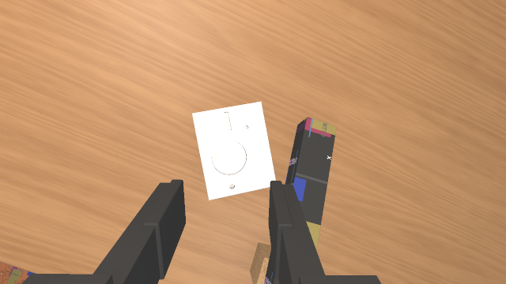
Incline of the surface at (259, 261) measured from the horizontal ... 88°
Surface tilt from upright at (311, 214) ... 75°
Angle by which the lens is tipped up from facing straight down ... 8°
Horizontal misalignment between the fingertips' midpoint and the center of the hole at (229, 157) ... 1.4 cm
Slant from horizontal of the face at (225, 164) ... 0°
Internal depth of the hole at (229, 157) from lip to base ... 0.8 cm
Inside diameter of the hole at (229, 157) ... 4.7 cm
